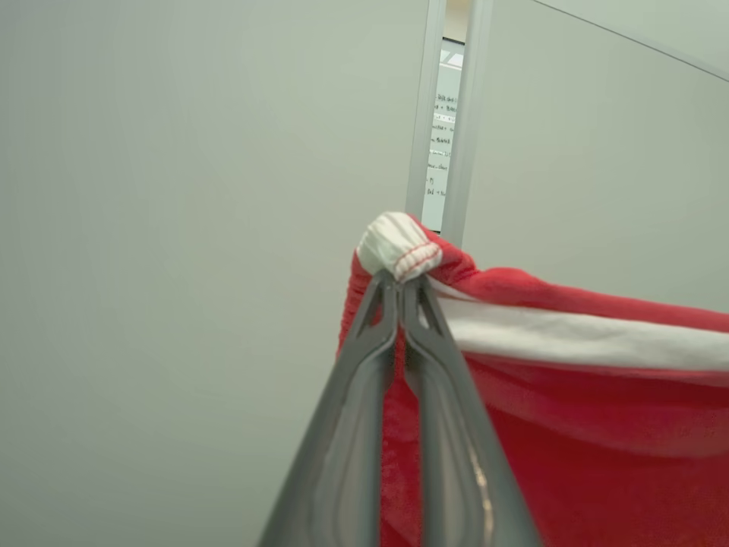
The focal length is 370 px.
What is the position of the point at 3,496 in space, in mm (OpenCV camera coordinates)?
(-514, 318, 528)

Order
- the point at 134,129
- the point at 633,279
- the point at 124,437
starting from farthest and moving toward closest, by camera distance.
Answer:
the point at 633,279 → the point at 124,437 → the point at 134,129

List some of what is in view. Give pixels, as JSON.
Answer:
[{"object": "garment", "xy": [624, 441]}]

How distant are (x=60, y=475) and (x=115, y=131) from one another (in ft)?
1.62

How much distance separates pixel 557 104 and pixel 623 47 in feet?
0.64

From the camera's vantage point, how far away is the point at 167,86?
0.51 m

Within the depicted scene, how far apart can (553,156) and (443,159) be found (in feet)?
0.71

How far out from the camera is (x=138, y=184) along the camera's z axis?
20.36 inches

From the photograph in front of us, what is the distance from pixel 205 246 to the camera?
0.54m

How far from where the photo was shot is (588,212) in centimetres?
66.7

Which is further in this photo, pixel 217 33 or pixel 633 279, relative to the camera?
pixel 633 279

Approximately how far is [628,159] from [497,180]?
0.962 ft

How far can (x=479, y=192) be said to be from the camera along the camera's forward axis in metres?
0.62

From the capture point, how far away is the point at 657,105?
0.67 m

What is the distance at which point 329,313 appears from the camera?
59.4cm

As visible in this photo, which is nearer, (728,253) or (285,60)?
(285,60)

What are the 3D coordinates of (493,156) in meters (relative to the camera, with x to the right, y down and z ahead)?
(0.222, -0.202, 0.614)

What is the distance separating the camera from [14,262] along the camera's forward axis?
498mm
